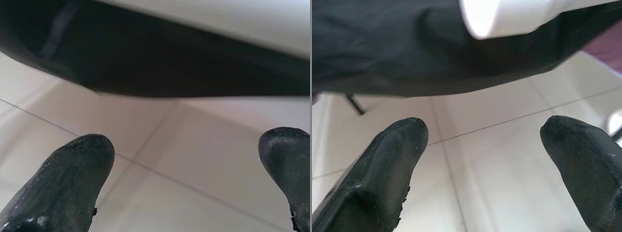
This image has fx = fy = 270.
[request] Find which of the spot at (x=172, y=181) and the spot at (x=296, y=214) lies farther from the camera.
[reply] the spot at (x=172, y=181)
[request] Find which of the spot at (x=155, y=143) and the spot at (x=269, y=139) lies farther from the camera.
[reply] the spot at (x=155, y=143)
[request] What's the depth to the spot at (x=288, y=184)?
[reply] approximately 7.9 centimetres
[request] How far does the spot at (x=299, y=209) lie from the point of view of this shot?
[reply] approximately 7.3 centimetres
[request] Estimate the distance from the camera to the spot at (x=295, y=157).
[reply] approximately 7.8 centimetres
[request] distance from the spot at (x=288, y=184) to the spot at (x=155, y=143)?
[reply] approximately 77.9 centimetres
